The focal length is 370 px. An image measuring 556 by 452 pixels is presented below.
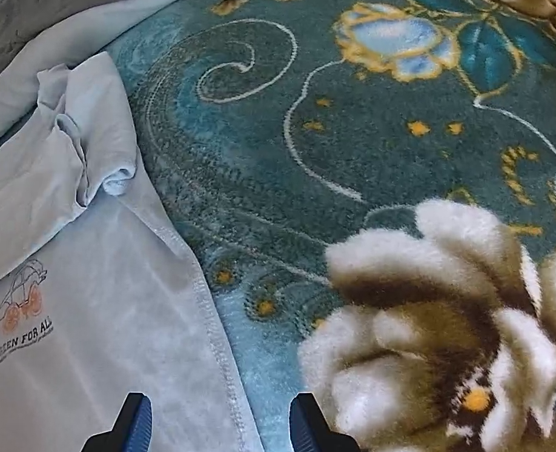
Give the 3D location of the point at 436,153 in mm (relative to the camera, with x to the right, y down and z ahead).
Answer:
(79, -39, 173)

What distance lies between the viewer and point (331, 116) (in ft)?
0.661

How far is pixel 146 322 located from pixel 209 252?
0.052m

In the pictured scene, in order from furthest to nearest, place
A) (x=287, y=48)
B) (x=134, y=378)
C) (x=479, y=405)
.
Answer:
1. (x=287, y=48)
2. (x=134, y=378)
3. (x=479, y=405)

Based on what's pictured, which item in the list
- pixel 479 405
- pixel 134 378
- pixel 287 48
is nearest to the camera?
pixel 479 405

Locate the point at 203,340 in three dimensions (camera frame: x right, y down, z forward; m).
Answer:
(-0.036, 0.056, 0.173)

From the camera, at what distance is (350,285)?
0.166m

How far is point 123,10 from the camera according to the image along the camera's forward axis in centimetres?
28.4

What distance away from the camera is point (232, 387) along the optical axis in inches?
6.32

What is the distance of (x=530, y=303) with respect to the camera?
0.442 ft

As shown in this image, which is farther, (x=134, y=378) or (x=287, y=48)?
(x=287, y=48)

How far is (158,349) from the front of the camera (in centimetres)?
18.2

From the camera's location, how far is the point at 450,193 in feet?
0.538

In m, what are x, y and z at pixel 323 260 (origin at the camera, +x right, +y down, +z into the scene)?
(0.022, 0.016, 0.174)

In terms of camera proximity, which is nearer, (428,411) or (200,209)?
(428,411)

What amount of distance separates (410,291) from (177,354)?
11.7 centimetres

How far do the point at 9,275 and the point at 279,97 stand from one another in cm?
25.2

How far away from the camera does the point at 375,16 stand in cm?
22.0

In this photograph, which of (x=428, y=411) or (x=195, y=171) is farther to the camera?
(x=195, y=171)

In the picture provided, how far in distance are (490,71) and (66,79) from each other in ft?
1.081

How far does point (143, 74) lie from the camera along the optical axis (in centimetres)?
27.8

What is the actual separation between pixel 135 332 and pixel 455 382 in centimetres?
16.5

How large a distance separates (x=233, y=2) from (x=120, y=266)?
0.233m
